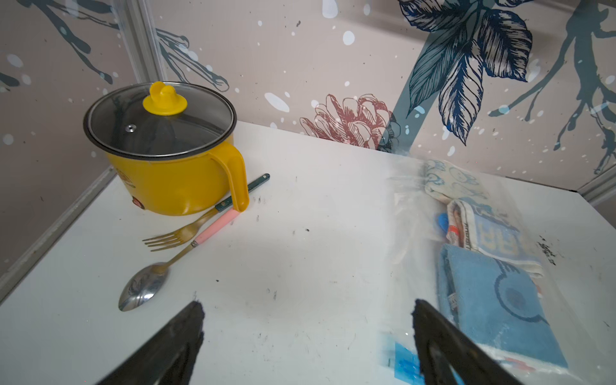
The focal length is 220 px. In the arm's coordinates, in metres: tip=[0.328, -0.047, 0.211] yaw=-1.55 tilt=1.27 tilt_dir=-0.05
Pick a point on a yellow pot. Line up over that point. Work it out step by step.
Yellow pot: pixel (174, 157)
Where the gripper would land: (268, 375)
Gap right in the picture ≈ -0.137 m
Gap up in the picture ≈ 0.163 m
Picture right, in the arm's axes = (cos(yaw), sin(yaw)) = (cos(-1.55), sin(-1.55)) = (0.021, -1.000)
Picture up, in the arm's axes = (-sin(yaw), cos(yaw)) = (1.000, 0.021)
Move = gap right × picture right + gap up × picture up = -0.137 × (0.021, -1.000) + 0.163 × (1.000, 0.021) = (0.160, 0.140) m
Target = tip + move = (0.328, -0.047) + (0.160, 0.140) = (0.488, 0.093) m
Length of the move = √(0.160² + 0.140²) = 0.213 m
Lined up before the move (within 0.02 m)? 0.213 ≥ 0.02, so no
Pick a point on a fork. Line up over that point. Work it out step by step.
Fork: pixel (178, 237)
Where the gripper would land: (268, 375)
Gap right in the picture ≈ -0.146 m
Gap up in the picture ≈ 0.140 m
Picture right, in the arm's axes = (cos(yaw), sin(yaw)) = (cos(-1.55), sin(-1.55)) = (0.021, -1.000)
Picture up, in the arm's axes = (-sin(yaw), cos(yaw)) = (1.000, 0.021)
Move = gap right × picture right + gap up × picture up = -0.146 × (0.021, -1.000) + 0.140 × (1.000, 0.021) = (0.137, 0.149) m
Target = tip + move = (0.328, -0.047) + (0.137, 0.149) = (0.465, 0.102) m
Length of the move = √(0.137² + 0.149²) = 0.202 m
Lined up before the move (within 0.02 m)? 0.202 ≥ 0.02, so no
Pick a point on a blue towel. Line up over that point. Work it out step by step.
Blue towel: pixel (488, 301)
Where the gripper would land: (268, 375)
Gap right in the picture ≈ 0.302 m
Gap up in the picture ≈ 0.080 m
Picture right, in the arm's axes = (cos(yaw), sin(yaw)) = (cos(-1.55), sin(-1.55)) = (0.021, -1.000)
Picture up, in the arm's axes = (-sin(yaw), cos(yaw)) = (1.000, 0.021)
Move = gap right × picture right + gap up × picture up = 0.302 × (0.021, -1.000) + 0.080 × (1.000, 0.021) = (0.086, -0.300) m
Target = tip + move = (0.328, -0.047) + (0.086, -0.300) = (0.414, -0.347) m
Length of the move = √(0.086² + (-0.300)²) = 0.312 m
Lined up before the move (within 0.02 m)? 0.312 ≥ 0.02, so no
